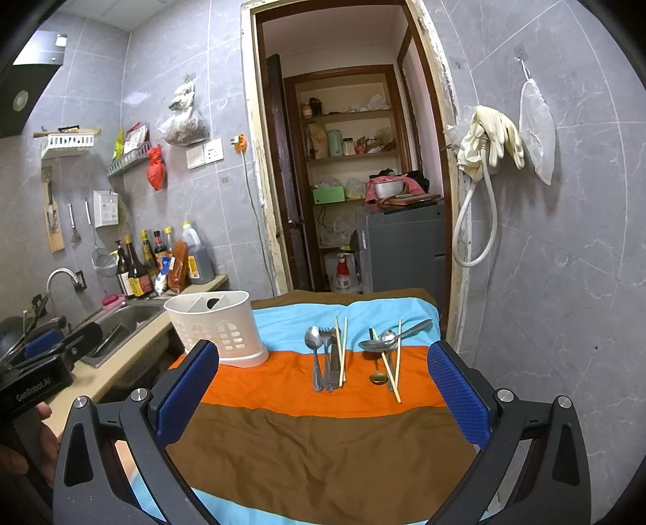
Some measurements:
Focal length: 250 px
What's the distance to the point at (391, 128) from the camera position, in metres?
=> 1.863 m
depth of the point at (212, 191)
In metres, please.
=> 0.872 m
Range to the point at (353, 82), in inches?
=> 68.5 in
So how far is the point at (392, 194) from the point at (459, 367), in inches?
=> 58.1 in
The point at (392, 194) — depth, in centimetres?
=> 141.9 cm
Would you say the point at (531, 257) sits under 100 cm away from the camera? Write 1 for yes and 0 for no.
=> 1
